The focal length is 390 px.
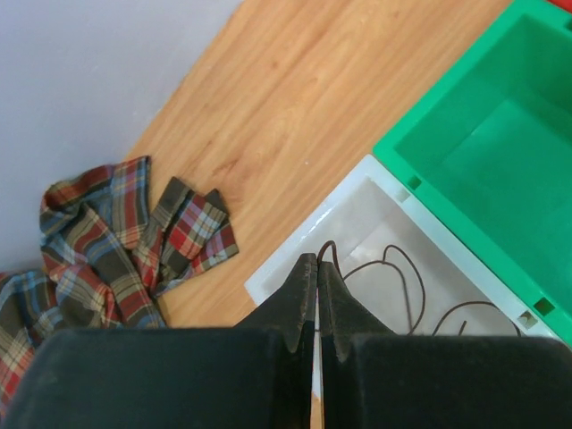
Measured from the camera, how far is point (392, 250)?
28.7cm

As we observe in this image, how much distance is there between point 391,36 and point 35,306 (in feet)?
1.533

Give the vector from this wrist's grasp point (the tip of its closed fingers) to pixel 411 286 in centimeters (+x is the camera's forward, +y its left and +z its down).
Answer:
(12.6, -7.9, 3.3)

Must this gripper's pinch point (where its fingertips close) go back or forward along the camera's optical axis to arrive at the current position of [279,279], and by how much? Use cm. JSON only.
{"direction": "forward", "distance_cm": 10.6}

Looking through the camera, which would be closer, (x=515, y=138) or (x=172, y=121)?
(x=515, y=138)

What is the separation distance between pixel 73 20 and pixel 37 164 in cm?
16.0

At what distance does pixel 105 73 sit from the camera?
40.4 cm

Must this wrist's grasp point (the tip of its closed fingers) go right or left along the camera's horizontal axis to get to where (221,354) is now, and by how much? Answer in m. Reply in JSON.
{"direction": "left", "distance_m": 0.018}

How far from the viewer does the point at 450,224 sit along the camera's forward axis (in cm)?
19.6

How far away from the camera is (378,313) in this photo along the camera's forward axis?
11.23 inches

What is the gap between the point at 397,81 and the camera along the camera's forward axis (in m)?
0.313

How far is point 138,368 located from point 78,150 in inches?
18.64

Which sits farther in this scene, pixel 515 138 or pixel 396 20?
pixel 396 20

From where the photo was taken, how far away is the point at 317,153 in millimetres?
342

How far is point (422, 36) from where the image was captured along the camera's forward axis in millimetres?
308

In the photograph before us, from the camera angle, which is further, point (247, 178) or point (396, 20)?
point (247, 178)

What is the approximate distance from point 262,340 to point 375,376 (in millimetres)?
12

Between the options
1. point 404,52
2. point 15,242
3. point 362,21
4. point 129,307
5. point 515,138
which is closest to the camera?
point 515,138

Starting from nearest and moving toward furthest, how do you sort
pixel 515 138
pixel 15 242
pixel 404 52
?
pixel 515 138 < pixel 404 52 < pixel 15 242

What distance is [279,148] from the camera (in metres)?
0.364

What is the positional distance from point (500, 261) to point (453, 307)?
0.289 feet

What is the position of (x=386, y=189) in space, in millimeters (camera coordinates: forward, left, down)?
(219, -58, -15)

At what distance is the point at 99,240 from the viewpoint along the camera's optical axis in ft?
1.459

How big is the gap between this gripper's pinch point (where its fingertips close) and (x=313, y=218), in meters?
0.095

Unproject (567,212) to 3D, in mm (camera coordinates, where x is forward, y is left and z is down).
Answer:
(231, -181, -2)

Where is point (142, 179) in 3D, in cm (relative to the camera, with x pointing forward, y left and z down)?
(44.1, 15.7, -3.9)

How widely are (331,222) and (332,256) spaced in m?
0.044
